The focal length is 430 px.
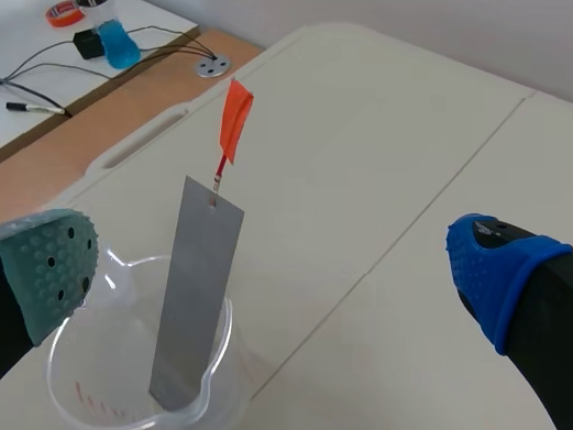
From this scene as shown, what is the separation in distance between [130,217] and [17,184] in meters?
0.520

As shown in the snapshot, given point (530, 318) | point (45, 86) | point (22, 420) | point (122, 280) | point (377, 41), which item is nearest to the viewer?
point (530, 318)

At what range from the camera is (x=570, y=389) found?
7.2 cm

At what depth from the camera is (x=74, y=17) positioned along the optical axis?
1090 mm

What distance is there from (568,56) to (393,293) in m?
0.399

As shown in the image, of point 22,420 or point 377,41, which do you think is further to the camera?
point 377,41

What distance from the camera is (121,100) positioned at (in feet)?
2.890

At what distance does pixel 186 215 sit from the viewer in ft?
0.726

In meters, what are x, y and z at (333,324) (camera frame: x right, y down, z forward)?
(0.033, 0.076, 0.294)

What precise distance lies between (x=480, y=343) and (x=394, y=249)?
8.9 centimetres

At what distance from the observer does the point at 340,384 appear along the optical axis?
0.270 meters

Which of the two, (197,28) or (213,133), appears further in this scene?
(197,28)

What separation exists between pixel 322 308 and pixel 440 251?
0.321ft

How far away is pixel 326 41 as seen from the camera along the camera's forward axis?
0.499 m

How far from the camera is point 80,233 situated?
10.5cm

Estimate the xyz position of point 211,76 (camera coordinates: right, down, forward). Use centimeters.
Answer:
(-15.1, -28.1, 88.5)

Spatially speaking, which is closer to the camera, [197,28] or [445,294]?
[445,294]

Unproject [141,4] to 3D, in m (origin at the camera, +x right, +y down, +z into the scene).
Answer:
(-0.364, -0.529, 1.100)

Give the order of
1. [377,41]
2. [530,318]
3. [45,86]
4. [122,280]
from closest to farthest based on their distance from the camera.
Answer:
[530,318] < [122,280] < [377,41] < [45,86]

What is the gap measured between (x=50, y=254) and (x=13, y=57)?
45.71 inches

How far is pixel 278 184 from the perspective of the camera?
14.94 inches

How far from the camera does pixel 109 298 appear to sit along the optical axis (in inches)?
9.89

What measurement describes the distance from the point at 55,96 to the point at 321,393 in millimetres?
878
